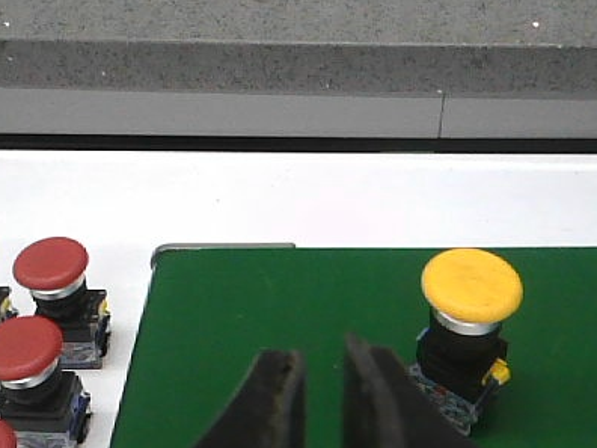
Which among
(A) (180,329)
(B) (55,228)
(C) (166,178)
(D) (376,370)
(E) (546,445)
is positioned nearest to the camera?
(D) (376,370)

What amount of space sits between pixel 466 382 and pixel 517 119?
12.85 inches

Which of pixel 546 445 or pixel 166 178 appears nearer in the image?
pixel 546 445

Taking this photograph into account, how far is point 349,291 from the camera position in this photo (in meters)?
0.383

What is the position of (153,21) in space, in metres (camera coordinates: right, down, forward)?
(-0.108, -0.150, 0.557)

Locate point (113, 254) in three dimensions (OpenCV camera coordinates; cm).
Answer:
(-12.5, 2.1, 50.7)

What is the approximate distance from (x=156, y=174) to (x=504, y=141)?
277 mm

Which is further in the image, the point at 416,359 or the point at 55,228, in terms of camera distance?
the point at 55,228

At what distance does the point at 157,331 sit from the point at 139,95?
26.1 cm

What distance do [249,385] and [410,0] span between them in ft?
1.727

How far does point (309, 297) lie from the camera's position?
38.0 centimetres

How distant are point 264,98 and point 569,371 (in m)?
0.319

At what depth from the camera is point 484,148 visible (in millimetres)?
593

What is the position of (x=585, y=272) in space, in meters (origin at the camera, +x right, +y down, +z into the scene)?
(0.152, 0.025, 0.388)

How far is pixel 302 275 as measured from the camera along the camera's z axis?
0.393 metres

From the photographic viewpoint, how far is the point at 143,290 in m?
0.482

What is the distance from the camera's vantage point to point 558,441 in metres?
0.311

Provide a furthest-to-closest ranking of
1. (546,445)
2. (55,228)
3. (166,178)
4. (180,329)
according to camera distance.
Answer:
1. (166,178)
2. (55,228)
3. (180,329)
4. (546,445)

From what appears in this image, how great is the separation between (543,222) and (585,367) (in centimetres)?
19.8

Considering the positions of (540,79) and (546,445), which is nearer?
(546,445)

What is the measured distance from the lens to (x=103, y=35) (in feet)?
1.775

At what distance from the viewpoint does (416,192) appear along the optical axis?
55.1 centimetres

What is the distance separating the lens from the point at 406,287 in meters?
0.384
